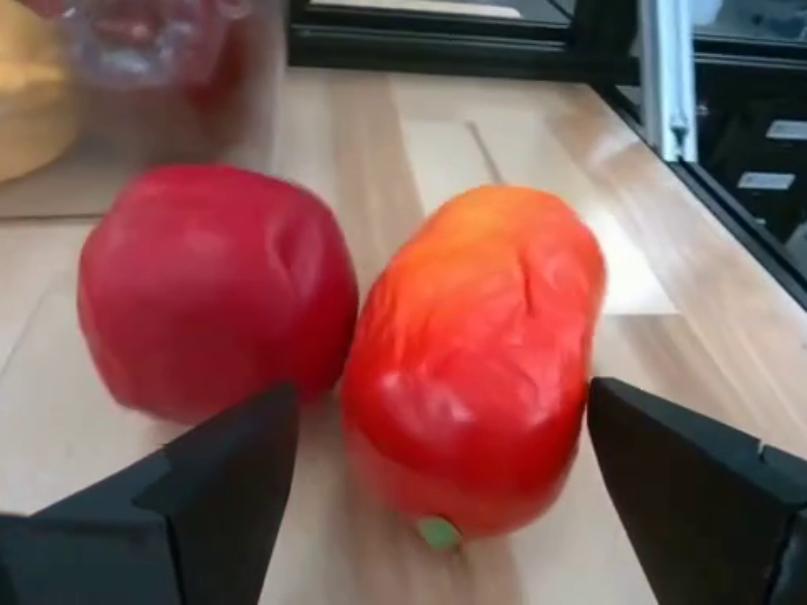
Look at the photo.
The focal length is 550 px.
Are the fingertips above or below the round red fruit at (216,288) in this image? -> below
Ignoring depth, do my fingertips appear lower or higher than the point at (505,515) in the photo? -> higher
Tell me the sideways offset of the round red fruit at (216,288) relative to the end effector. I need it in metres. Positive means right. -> -0.049
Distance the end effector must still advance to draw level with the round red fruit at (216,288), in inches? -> 0.4
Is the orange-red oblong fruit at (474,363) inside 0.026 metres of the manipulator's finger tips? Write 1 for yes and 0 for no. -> 1
